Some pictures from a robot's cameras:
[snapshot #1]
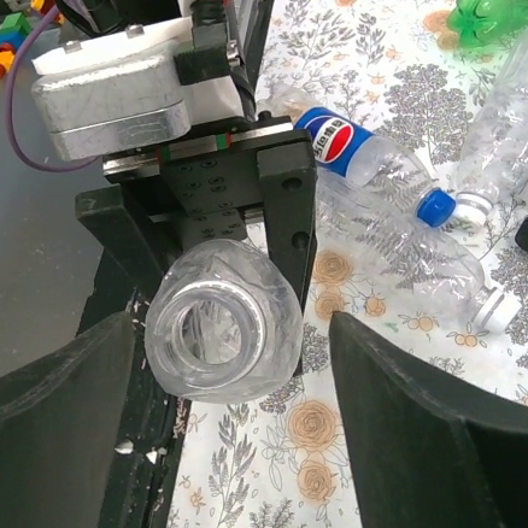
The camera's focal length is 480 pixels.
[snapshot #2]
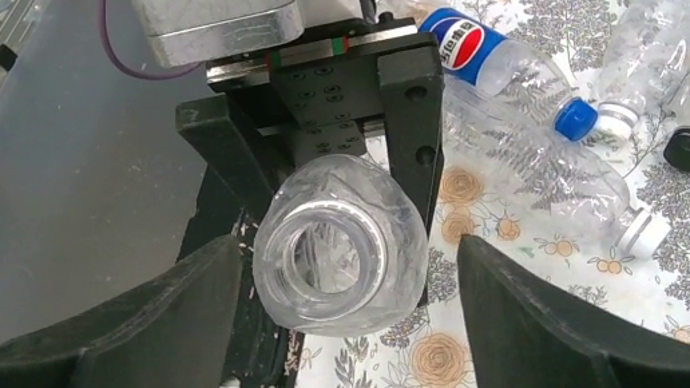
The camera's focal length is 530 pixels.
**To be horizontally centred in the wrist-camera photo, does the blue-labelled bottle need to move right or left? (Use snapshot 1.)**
left

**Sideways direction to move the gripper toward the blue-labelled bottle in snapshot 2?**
right

